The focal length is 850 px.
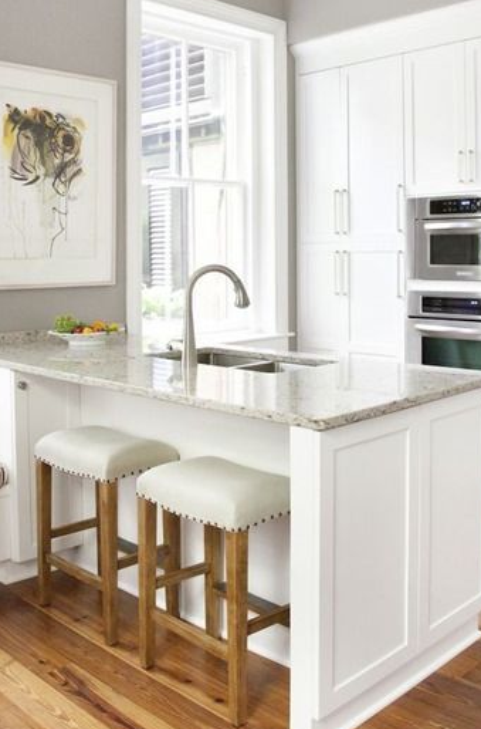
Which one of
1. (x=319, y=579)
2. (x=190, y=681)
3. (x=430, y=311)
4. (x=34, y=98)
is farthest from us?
(x=430, y=311)

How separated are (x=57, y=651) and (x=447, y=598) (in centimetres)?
122

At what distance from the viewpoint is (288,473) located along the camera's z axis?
254cm

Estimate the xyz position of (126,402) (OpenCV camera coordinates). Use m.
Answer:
(-0.42, 0.14, 3.13)

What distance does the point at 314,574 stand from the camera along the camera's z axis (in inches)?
84.1

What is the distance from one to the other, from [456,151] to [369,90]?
701 millimetres

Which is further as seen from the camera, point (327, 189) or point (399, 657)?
point (327, 189)

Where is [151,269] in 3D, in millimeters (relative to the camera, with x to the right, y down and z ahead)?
(-488, -521, 4613)

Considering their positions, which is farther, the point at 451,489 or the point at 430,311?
the point at 430,311

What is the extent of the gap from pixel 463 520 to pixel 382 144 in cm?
268

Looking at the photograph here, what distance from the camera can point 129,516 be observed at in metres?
3.20

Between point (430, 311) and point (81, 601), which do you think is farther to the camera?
point (430, 311)

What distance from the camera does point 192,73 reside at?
4769mm

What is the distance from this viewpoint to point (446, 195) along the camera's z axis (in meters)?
4.41

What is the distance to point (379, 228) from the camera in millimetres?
4764

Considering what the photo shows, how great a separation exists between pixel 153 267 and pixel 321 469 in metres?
2.76

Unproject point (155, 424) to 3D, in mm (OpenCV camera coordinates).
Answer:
(-299, 207, 3008)

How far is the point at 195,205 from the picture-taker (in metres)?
4.88

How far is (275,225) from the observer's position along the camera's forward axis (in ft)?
16.7

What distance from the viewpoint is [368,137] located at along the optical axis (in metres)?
4.75

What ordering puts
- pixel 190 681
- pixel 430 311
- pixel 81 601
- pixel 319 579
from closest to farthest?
1. pixel 319 579
2. pixel 190 681
3. pixel 81 601
4. pixel 430 311

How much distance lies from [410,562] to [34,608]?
141cm

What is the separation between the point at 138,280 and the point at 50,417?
1.25 m
